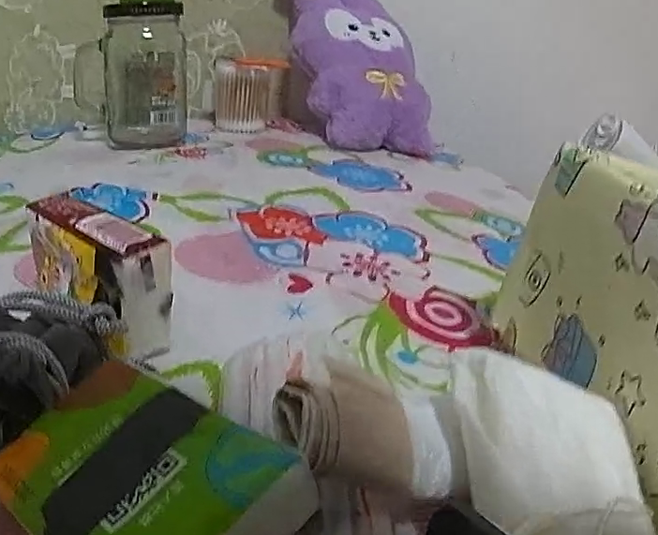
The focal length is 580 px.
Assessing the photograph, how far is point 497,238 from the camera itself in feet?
1.31

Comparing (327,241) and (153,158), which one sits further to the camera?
(153,158)

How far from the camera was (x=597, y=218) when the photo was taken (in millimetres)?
190

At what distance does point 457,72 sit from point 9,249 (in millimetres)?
637

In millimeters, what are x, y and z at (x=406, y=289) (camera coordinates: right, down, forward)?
(40, 10, 298)

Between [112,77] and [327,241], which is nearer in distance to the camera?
[327,241]

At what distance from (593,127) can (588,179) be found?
660mm

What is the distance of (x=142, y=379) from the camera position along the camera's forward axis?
143mm

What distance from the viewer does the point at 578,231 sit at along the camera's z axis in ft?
0.65

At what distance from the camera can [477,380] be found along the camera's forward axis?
0.494 feet

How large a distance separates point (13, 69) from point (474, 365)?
58.9 centimetres

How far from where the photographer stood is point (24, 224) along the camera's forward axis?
1.067ft

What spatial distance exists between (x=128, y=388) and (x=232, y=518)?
0.170 feet

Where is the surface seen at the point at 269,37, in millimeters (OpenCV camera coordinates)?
(-52, -274, 643)

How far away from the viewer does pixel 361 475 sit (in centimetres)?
13.1

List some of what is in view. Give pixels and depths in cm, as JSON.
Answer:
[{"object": "beige rolled cloth", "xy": [344, 427], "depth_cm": 13.2}, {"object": "white cloth", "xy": [555, 455], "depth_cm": 13.1}, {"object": "small printed carton", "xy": [105, 259], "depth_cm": 18.7}, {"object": "purple plush", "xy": [363, 62], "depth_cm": 56.9}, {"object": "green tissue pack", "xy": [161, 504], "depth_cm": 10.6}, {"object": "small cotton-swab jar", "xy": [250, 90], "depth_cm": 57.8}]

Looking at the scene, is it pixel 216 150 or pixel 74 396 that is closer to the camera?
pixel 74 396

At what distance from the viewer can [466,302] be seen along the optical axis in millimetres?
297
